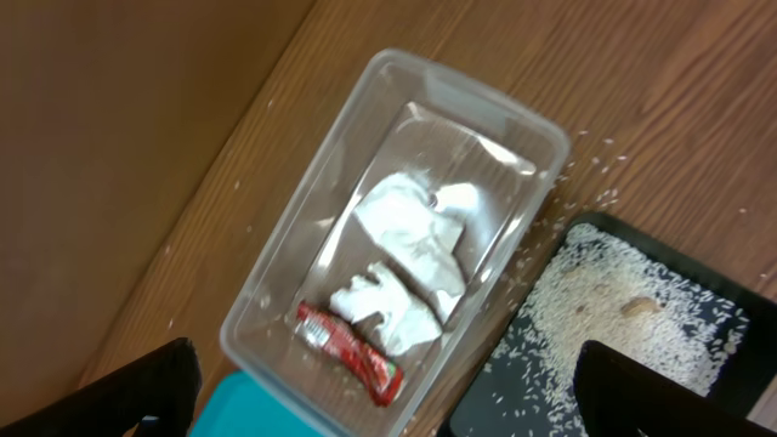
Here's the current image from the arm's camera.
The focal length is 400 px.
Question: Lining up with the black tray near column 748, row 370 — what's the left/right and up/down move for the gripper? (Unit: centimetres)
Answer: Right by 30.3 centimetres, down by 18.2 centimetres.

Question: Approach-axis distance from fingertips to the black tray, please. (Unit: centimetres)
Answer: 17.5 centimetres.

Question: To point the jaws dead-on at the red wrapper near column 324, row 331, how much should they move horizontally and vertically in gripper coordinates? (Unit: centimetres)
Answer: Left by 6.6 centimetres, down by 21.7 centimetres.

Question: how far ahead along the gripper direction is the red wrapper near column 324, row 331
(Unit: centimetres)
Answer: 26.1 centimetres.

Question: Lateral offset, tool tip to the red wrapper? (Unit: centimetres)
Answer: Left by 6.6 centimetres.

